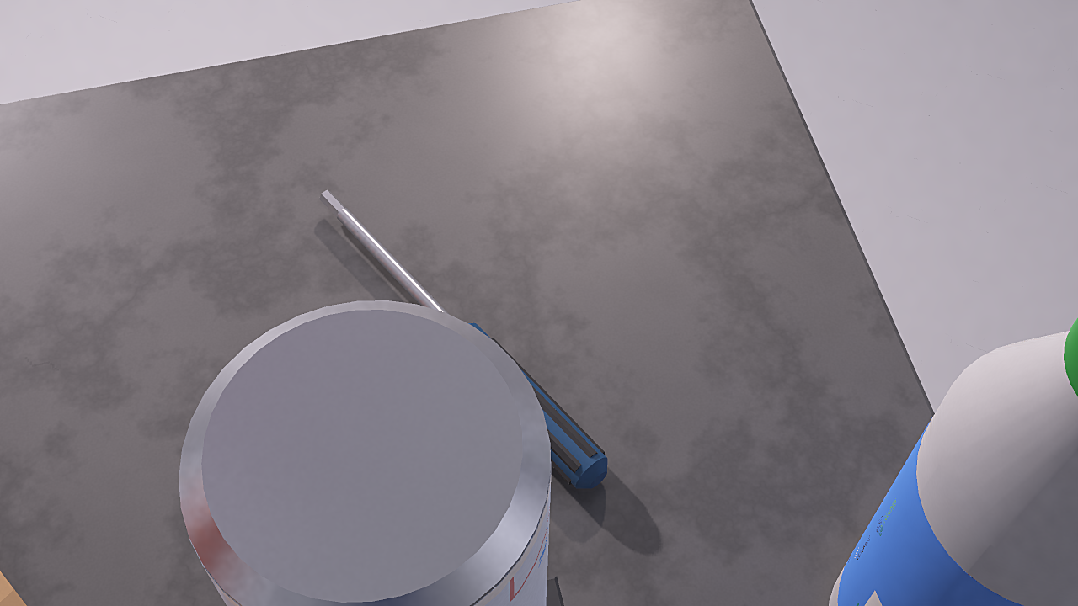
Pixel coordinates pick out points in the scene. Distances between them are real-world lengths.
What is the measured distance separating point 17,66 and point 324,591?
61.43 inches

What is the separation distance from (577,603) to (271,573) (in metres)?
0.22

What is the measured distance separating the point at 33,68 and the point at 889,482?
1414mm

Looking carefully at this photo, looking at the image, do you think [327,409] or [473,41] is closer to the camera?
[327,409]

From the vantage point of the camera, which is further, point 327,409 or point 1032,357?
point 1032,357

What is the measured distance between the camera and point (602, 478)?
400 mm

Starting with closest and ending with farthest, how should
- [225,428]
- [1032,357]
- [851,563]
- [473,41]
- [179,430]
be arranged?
[225,428] → [1032,357] → [851,563] → [179,430] → [473,41]

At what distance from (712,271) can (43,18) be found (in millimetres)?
1395

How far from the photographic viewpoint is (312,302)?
43.6cm

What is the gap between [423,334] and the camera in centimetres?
19.9

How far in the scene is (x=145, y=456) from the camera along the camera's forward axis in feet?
1.34

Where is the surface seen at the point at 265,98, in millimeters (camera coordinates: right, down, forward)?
(-97, -73, 479)

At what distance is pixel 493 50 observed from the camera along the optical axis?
0.49 metres

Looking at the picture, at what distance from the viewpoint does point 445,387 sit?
0.637ft

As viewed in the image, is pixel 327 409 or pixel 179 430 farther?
pixel 179 430

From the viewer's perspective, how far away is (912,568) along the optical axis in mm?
306

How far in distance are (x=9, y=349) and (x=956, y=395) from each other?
0.29m

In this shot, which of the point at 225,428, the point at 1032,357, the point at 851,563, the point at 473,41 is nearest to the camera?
the point at 225,428

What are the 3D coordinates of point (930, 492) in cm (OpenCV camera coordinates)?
(8.3, 4.0, 28.7)

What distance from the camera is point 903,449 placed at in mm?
411

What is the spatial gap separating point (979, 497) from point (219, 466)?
0.516ft

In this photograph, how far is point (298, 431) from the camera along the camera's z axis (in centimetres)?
19.0

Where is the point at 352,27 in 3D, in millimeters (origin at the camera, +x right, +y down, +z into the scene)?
(-225, -333, 1625)
